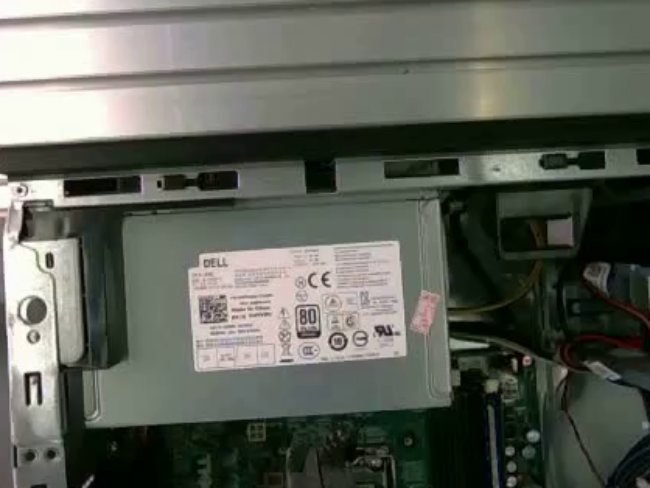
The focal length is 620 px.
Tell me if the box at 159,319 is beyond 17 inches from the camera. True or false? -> False.
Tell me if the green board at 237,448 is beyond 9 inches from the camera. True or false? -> True.
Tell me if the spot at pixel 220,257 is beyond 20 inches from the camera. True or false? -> False.
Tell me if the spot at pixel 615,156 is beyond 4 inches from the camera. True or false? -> True.
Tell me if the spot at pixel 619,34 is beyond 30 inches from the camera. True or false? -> False.
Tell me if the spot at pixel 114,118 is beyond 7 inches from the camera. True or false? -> True.
